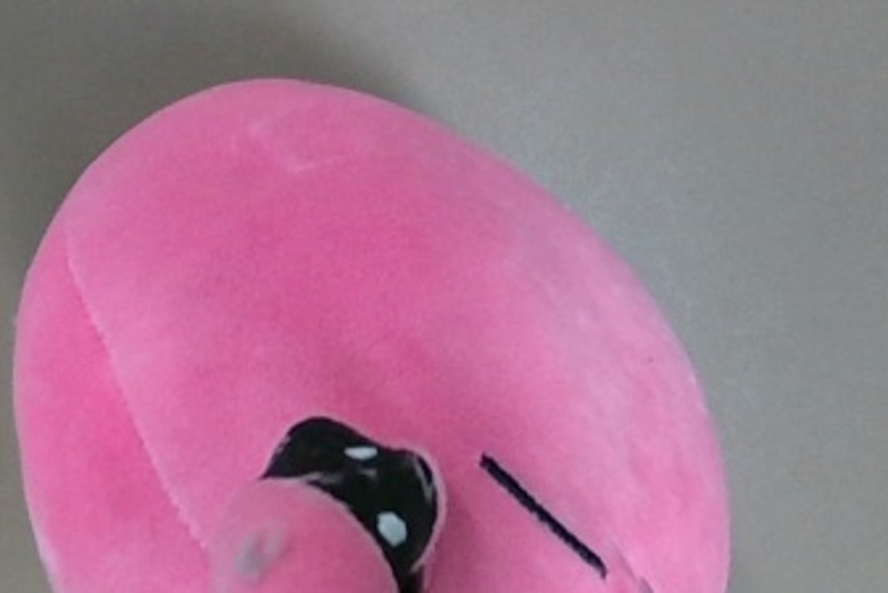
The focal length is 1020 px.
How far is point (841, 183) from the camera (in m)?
0.35
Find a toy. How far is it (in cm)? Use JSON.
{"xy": [314, 362], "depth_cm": 24.4}
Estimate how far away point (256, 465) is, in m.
0.23
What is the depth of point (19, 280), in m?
0.36
